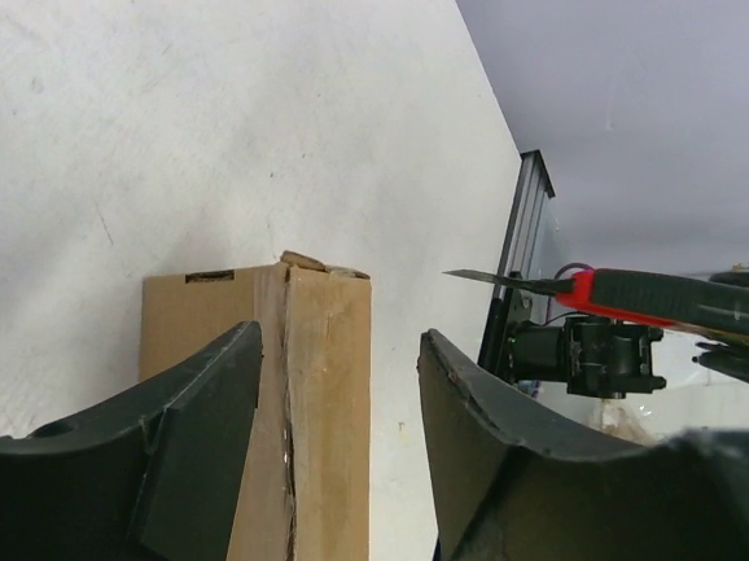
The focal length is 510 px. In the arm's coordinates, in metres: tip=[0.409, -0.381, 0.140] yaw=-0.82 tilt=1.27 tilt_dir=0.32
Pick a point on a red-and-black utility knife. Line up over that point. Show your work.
Red-and-black utility knife: pixel (727, 312)
Going straight down, the gripper lands at: (120, 344)
Error right in the image ≈ 0.106 m
Error up in the image ≈ 0.011 m
Image right, in the arm's axes = (cos(yaw), sin(yaw)) = (cos(-0.82), sin(-0.82)) = (0.682, -0.731)
Image up, in the arm's axes = (-sin(yaw), cos(yaw)) = (0.731, 0.682)
Move = error right × image right + error up × image up = 0.106 × (0.682, -0.731) + 0.011 × (0.731, 0.682) = (0.080, -0.070) m
New position = tip + move = (0.409, -0.381) + (0.080, -0.070) = (0.489, -0.451) m
Length of the move = √(0.080² + (-0.070)²) = 0.106 m
Lined up before the move (within 0.02 m)? 0.106 ≥ 0.02, so no
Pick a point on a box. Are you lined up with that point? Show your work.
Box: pixel (301, 520)
Going straight down, the gripper lands at: (120, 344)
Error right in the image ≈ 0.024 m
Error up in the image ≈ -0.062 m
Image right, in the arm's axes = (cos(yaw), sin(yaw)) = (cos(-0.82), sin(-0.82)) = (0.682, -0.731)
Image up, in the arm's axes = (-sin(yaw), cos(yaw)) = (0.731, 0.682)
Move = error right × image right + error up × image up = 0.024 × (0.682, -0.731) + (-0.062) × (0.731, 0.682) = (-0.029, -0.060) m
New position = tip + move = (0.409, -0.381) + (-0.029, -0.060) = (0.380, -0.441) m
Length of the move = √((-0.029)² + (-0.060)²) = 0.067 m
Lined up (within 0.02 m)? 0.067 ≥ 0.02, so no
